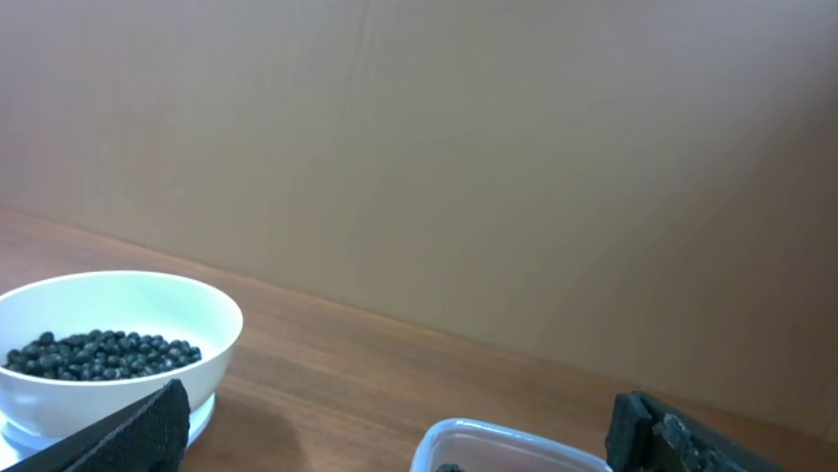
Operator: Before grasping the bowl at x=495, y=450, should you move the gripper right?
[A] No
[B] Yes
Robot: B
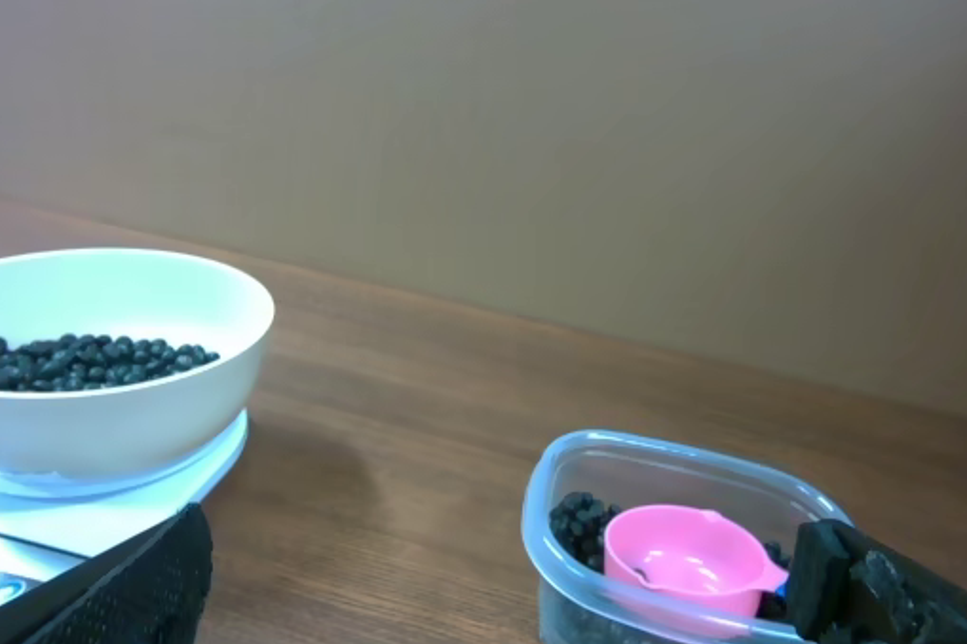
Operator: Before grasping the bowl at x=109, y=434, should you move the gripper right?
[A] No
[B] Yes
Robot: A
